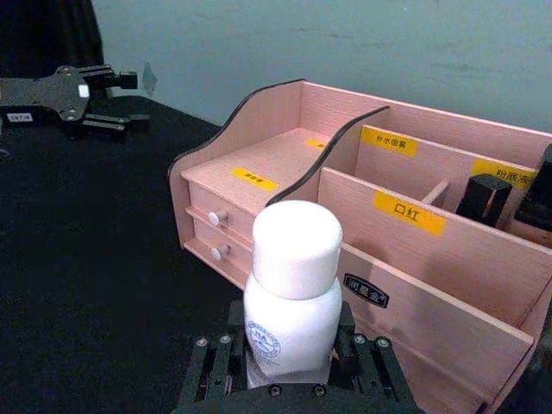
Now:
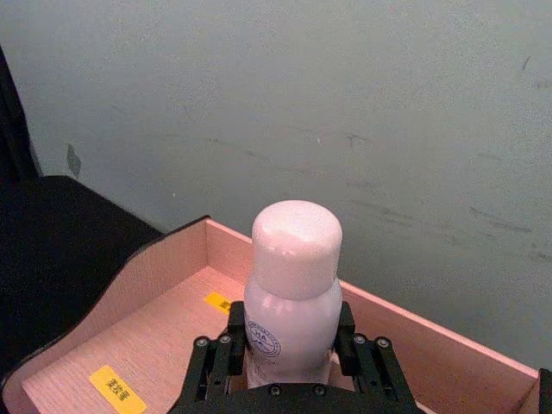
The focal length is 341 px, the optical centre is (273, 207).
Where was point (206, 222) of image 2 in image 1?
[303, 83]
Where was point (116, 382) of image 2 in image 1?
[251, 175]
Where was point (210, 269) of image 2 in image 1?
[301, 129]
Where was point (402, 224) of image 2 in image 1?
[478, 77]
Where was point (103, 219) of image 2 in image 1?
[181, 123]
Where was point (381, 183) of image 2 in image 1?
[462, 40]
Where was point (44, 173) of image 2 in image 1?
[115, 95]
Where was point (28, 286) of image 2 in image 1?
[134, 160]
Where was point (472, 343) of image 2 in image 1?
[546, 134]
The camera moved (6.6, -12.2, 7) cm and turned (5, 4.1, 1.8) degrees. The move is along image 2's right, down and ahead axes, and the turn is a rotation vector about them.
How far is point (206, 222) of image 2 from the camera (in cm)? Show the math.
Same point in image 1: (303, 83)
Lens distortion: small
Corrected for the turn = (303, 83) rotated by (-5, -4.1, -1.8) degrees = (275, 116)
Shift in y = 116 - 222 = -106 px
Pixels from centre = 116 - 207 = -91 px
Depth = (focal length * move down - pixels from centre * move ahead) / shift = (341 * (-12.2) - (-91) * 7) / (-106) = (-4160.2 - (-637)) / (-106) = -3523.2 / (-106) = 33.2 cm
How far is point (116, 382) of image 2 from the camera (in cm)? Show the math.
Same point in image 1: (251, 175)
Lens distortion: small
Corrected for the turn = (251, 175) rotated by (-5, -4.1, -1.8) degrees = (226, 206)
Shift in y = 206 - 382 = -176 px
Pixels from centre = 206 - 207 = -1 px
Depth = (focal length * move down - pixels from centre * move ahead) / shift = (341 * (-12.2) - (-1) * 7) / (-176) = (-4160.2 - (-7)) / (-176) = -4153.2 / (-176) = 23.6 cm
